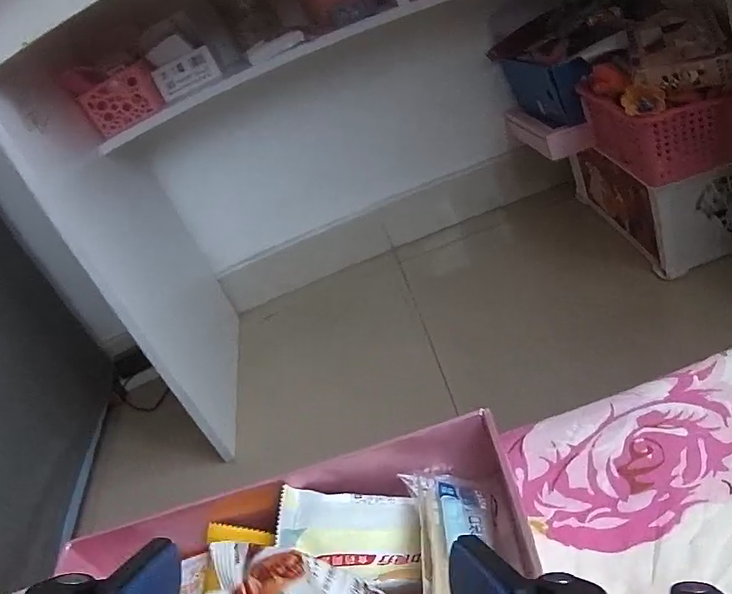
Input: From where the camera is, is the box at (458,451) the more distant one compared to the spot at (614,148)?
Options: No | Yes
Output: No
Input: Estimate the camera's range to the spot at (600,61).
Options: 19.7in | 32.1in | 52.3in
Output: 32.1in
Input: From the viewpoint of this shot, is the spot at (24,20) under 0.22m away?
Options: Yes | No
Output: No
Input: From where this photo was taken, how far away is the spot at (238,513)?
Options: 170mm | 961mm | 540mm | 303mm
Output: 303mm
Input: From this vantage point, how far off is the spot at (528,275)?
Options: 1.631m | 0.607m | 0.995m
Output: 0.995m
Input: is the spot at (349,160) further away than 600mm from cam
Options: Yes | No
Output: Yes
